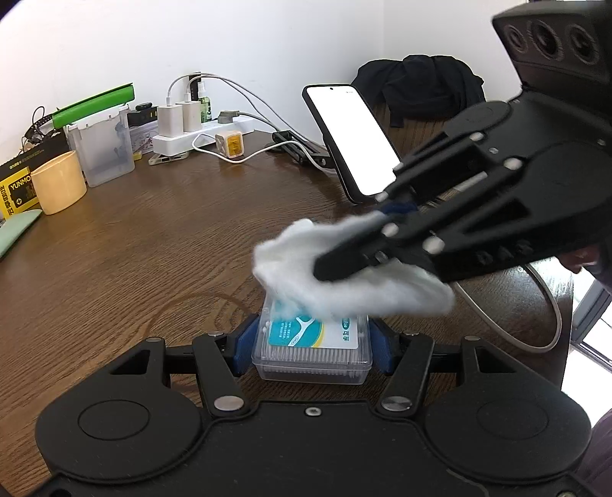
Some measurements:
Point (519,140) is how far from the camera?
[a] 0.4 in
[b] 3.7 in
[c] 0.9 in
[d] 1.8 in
b
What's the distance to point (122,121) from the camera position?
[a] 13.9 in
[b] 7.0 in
a
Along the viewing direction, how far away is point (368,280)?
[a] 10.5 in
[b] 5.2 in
b
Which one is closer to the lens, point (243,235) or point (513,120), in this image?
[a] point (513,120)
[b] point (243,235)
a
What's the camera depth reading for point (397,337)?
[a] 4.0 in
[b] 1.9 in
a
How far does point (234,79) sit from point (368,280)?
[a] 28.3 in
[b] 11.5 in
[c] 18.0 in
a
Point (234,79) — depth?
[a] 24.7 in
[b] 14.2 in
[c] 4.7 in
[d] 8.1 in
a
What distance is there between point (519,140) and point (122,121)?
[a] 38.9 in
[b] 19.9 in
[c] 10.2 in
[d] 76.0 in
b
